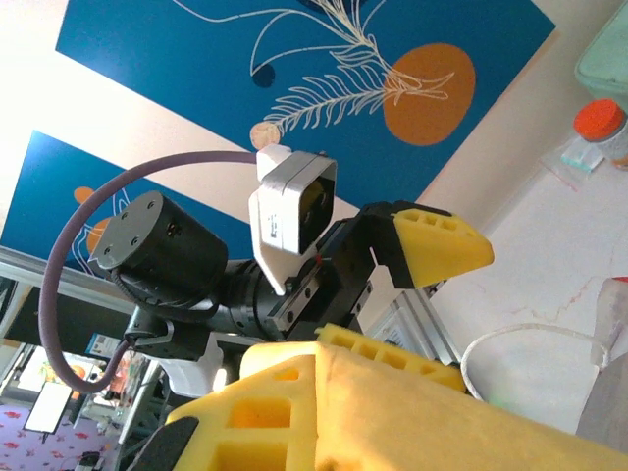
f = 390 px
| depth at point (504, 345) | 0.600 m. |
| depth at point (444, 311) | 0.734 m. |
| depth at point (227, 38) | 0.542 m. |
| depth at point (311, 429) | 0.061 m. |
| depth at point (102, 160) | 0.611 m. |
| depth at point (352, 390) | 0.073 m. |
